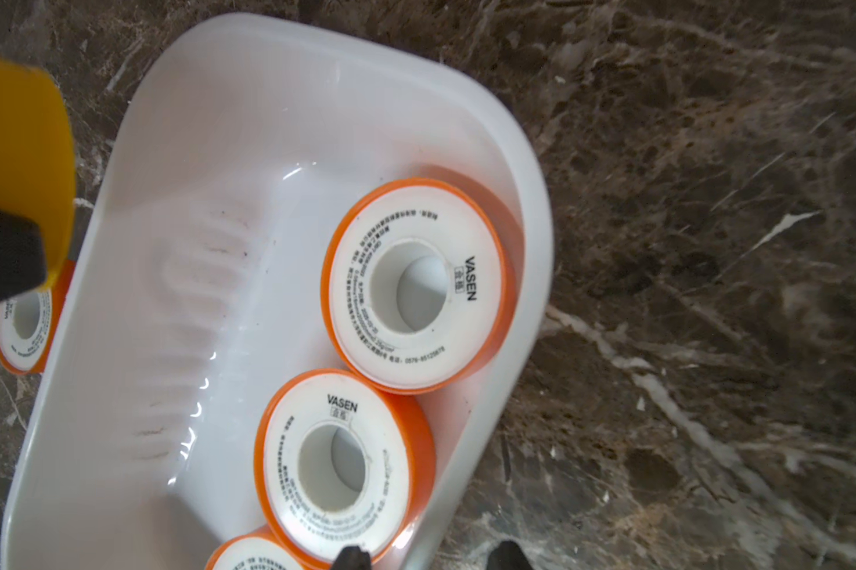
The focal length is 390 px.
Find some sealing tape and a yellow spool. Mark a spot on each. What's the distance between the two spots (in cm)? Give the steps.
Sealing tape: at (343, 468), depth ~ 16.6 cm
Yellow spool: at (10, 148), depth ~ 8.5 cm
Gap in the image plane ~ 10.5 cm
Depth gap = 16.6 - 8.5 = 8.1 cm
Straight-line distance = sqrt(gap in the image plane**2 + depth gap**2) = sqrt(10.5**2 + 8.1**2) = 13.3 cm
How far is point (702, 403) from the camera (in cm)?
12.9
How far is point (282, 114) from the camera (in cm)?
15.5
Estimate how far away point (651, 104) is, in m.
0.137
